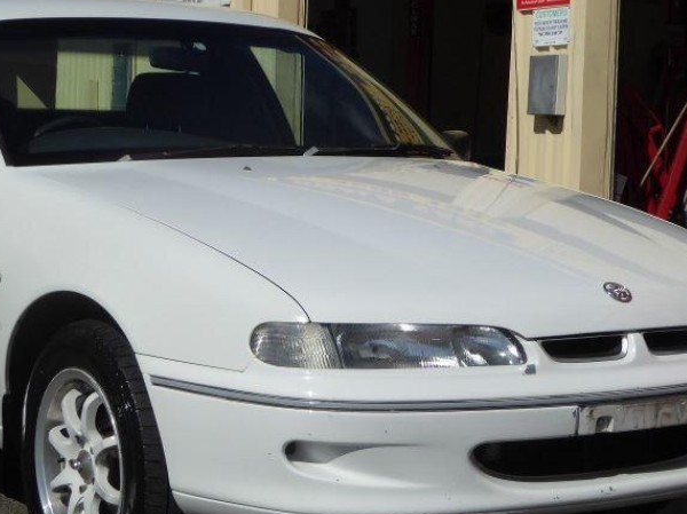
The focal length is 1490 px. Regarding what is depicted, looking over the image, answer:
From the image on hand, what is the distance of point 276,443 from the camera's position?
3312 millimetres

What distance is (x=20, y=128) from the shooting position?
449 centimetres

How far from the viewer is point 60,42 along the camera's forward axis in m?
4.93

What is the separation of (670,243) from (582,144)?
276 inches

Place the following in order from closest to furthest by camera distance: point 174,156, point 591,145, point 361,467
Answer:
point 361,467
point 174,156
point 591,145

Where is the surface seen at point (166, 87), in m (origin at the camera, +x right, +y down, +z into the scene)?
(-0.59, -0.56, 4.94)

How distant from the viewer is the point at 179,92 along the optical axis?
16.2 ft

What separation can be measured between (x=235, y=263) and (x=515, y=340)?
67cm

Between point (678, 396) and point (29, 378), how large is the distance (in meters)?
1.73

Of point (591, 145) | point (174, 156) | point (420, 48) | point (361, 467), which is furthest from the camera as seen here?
point (420, 48)

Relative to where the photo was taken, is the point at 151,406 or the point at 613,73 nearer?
the point at 151,406

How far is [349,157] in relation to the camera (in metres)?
4.90

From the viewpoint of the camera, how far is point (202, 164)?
176 inches

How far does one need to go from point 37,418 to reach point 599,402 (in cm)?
152

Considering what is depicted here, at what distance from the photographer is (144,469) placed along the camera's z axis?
3.53 metres

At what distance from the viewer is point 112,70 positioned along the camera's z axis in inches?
200

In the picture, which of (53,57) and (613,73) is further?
(613,73)

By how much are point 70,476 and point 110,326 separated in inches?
18.9

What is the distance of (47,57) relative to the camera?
193 inches

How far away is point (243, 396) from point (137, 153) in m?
1.42

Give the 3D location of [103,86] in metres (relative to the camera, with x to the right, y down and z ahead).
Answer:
(-0.83, -0.59, 5.10)

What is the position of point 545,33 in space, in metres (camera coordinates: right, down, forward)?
(1.52, -1.68, 11.35)

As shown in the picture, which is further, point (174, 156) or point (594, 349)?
point (174, 156)
